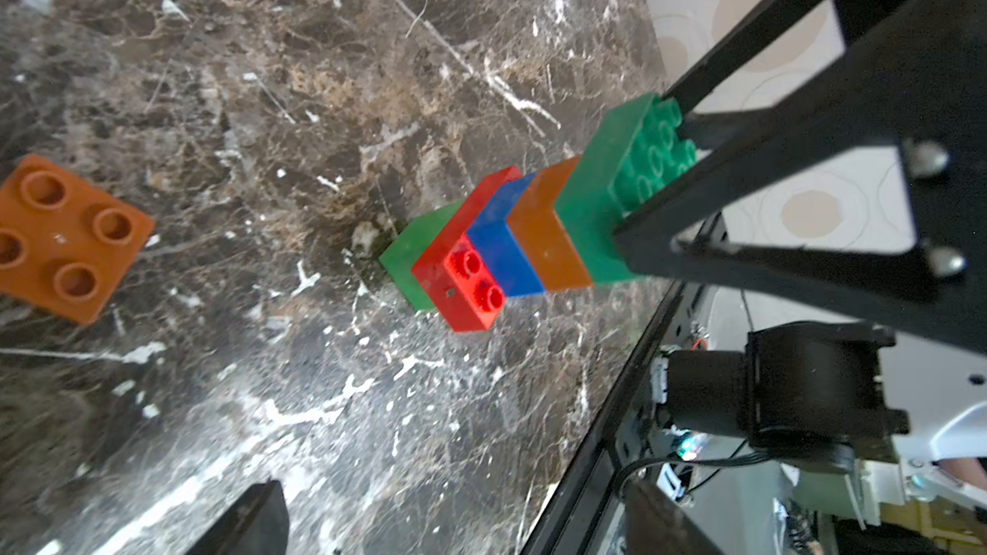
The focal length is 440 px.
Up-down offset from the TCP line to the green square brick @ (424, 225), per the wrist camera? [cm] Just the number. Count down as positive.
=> -0.7
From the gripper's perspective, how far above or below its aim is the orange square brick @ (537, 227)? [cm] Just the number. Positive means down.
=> -3.1
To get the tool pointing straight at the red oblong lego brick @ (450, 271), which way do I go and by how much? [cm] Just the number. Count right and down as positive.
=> [+0.0, -1.2]
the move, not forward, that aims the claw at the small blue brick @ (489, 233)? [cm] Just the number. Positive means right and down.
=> [+1.4, -2.4]
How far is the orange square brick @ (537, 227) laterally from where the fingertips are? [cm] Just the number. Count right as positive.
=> +2.8
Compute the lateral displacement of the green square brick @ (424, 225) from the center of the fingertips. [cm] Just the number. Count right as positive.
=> -1.3
